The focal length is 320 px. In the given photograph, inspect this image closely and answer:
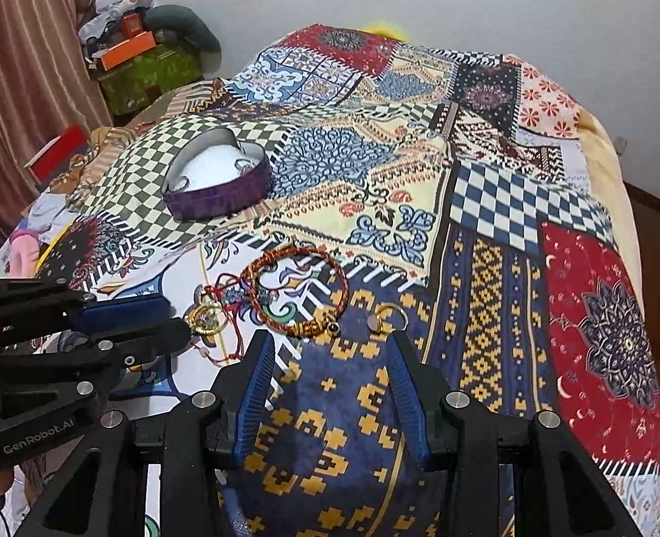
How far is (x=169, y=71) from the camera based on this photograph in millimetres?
1256

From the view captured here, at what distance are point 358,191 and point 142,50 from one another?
5.189ft

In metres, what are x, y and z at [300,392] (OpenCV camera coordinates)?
(-0.013, 0.056, 0.136)

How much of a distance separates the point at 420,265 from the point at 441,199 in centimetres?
7.2

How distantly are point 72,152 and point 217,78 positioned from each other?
0.661 meters

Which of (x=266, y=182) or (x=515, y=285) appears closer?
(x=515, y=285)

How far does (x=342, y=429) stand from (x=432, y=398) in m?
0.057

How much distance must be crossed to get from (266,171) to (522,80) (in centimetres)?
59.6

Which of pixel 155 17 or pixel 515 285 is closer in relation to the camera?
pixel 515 285

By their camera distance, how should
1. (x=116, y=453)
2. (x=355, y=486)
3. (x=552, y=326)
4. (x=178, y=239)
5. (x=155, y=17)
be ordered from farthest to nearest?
(x=155, y=17) → (x=178, y=239) → (x=552, y=326) → (x=355, y=486) → (x=116, y=453)

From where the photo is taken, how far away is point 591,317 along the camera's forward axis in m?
0.180

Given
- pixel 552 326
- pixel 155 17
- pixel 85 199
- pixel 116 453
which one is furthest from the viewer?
pixel 155 17

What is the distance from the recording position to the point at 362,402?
5.21 inches

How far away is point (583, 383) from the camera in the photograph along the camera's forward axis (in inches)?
5.64

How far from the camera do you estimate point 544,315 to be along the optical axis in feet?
0.600

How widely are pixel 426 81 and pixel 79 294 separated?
2.211ft

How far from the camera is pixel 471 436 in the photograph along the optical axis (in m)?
0.064

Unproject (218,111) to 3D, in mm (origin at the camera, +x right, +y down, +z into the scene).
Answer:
(-158, -223, 391)

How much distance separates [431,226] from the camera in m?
0.215

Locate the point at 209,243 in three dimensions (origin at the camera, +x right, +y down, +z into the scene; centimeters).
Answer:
(-8.1, -1.6, 20.3)

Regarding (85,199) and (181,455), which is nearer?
(181,455)

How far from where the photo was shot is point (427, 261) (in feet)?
0.654

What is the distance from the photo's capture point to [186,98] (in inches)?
36.82
